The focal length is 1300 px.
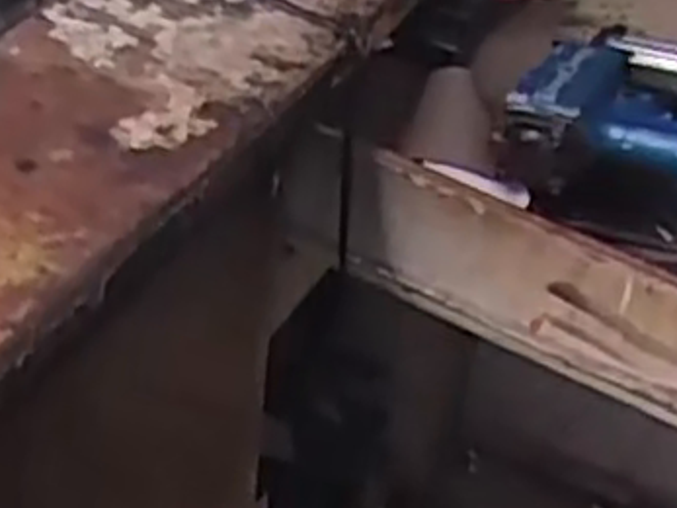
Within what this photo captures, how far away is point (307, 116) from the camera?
70.6 cm

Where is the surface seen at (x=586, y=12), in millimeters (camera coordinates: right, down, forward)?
(171, -167, 902)

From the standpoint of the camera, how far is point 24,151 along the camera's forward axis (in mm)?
566

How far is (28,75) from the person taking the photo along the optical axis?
614 mm

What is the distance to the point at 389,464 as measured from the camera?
132.8 cm

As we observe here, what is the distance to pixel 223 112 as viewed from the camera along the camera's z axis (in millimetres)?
604

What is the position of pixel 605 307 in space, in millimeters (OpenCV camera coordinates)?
(141, 28, 692)

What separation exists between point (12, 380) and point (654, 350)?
0.362 meters

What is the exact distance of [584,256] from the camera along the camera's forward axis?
0.681 meters

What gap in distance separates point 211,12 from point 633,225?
27.1cm

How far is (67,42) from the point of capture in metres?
0.642

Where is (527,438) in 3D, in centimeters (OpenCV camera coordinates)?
(20.2, 19.7, 140.3)

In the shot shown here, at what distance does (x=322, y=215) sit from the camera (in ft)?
2.451

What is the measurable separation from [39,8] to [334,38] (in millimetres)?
152

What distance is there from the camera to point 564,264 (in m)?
0.688

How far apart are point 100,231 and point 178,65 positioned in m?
0.131
